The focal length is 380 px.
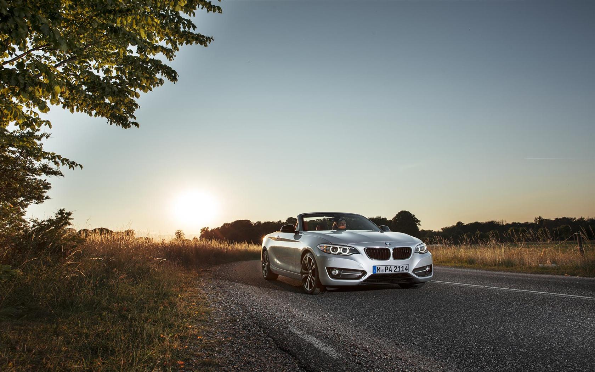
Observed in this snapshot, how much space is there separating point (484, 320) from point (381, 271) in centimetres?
198

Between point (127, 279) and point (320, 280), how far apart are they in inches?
144

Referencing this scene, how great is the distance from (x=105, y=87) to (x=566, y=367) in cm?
890

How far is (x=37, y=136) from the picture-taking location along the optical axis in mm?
14977

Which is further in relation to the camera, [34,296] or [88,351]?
[34,296]

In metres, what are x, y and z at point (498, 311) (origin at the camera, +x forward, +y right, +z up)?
(5.70, 2.99, -1.87)

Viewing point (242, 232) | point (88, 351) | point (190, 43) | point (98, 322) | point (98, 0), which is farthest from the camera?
point (242, 232)

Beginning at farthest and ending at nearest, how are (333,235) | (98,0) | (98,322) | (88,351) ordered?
(333,235)
(98,0)
(98,322)
(88,351)

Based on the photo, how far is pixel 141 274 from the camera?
800 centimetres

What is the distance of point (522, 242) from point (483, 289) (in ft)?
35.7

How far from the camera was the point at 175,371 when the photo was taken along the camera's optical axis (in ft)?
10.9

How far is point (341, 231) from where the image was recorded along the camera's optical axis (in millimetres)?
8094

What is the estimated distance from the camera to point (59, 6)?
236 inches

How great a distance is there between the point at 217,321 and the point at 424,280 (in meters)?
4.10

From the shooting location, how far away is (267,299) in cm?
700

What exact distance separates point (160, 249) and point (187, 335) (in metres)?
9.82

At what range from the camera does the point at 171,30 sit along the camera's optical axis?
34.7 feet

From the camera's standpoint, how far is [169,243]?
52.5 feet

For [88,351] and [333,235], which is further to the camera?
[333,235]

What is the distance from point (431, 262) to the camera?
7.55m

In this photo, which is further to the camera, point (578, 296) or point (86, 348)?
point (578, 296)

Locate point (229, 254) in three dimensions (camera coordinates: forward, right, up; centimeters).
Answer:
(2053, -363, -367)

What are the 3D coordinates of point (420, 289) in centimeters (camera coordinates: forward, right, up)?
(787, 253, -212)
